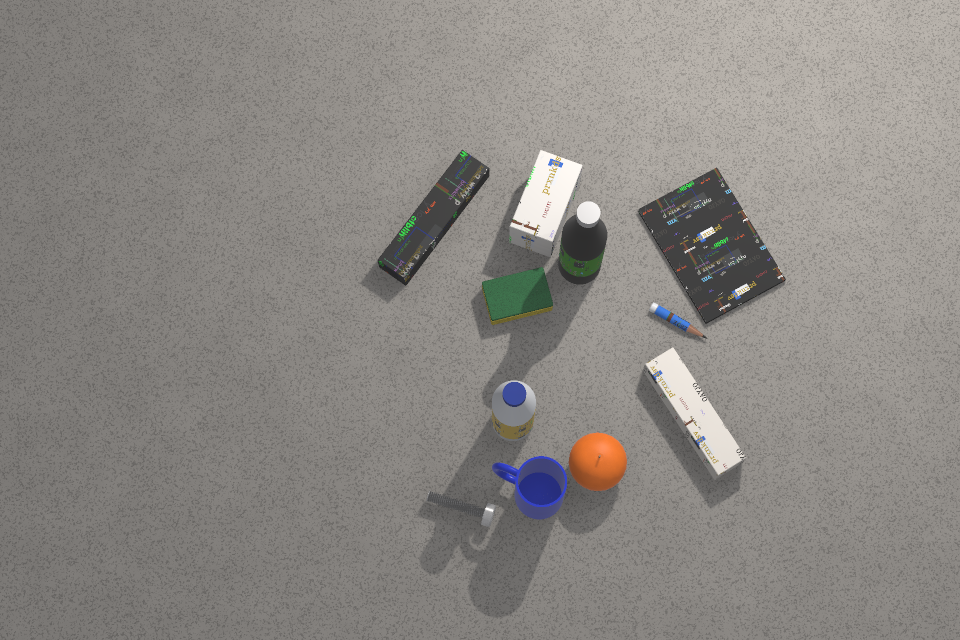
Tell me the distance between the camera and the mug seen at x=536, y=485. Round it.
Answer: Roughly 234 centimeters
Estimate the camera's range to the bottle seen at x=582, y=245. Round it.
Answer: Roughly 226 centimeters
Would you say the sponge seen at x=517, y=296 lies more than 500 centimeters from where the camera is? Reply YES or NO.
Answer: NO
Compute the depth of the bolt seen at x=464, y=507 in camera coordinates. Round it.
Answer: Roughly 232 centimeters
What's the depth to the spot at pixel x=56, y=375? Round it.
Answer: Roughly 239 centimeters
